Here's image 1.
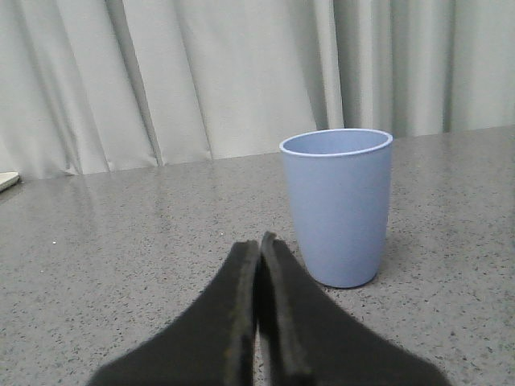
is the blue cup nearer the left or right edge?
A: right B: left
A: right

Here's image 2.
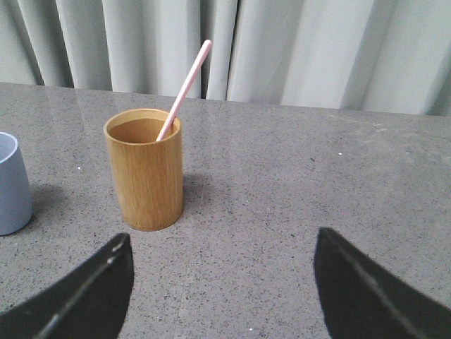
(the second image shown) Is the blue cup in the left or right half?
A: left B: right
A: left

